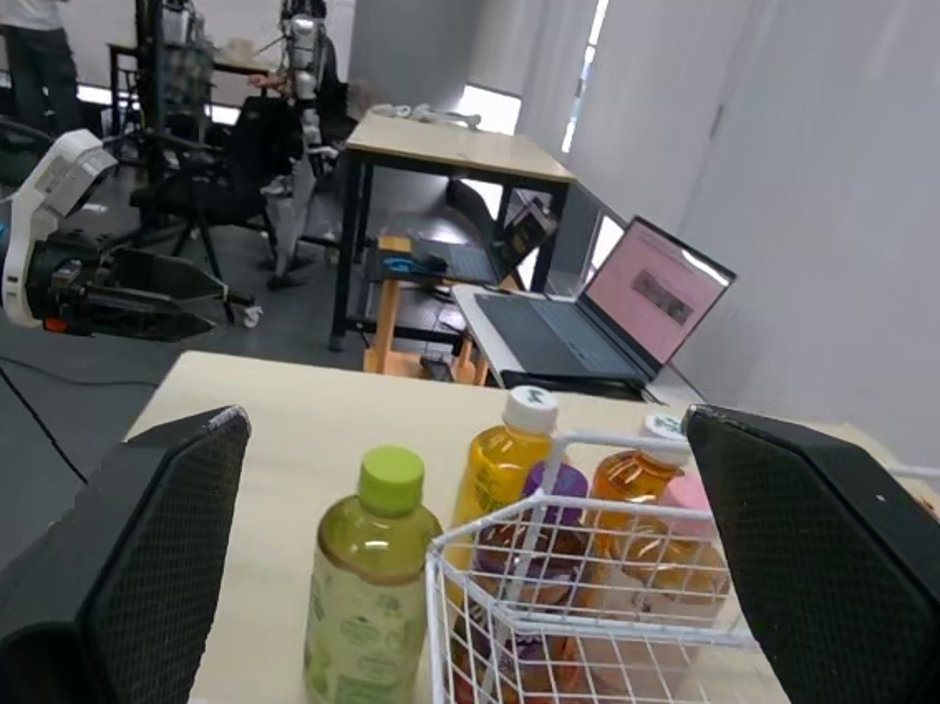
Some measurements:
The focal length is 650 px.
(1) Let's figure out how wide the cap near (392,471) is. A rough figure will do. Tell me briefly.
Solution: 1 in, roughly.
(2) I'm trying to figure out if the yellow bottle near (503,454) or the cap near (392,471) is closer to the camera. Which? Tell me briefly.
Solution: That's the cap.
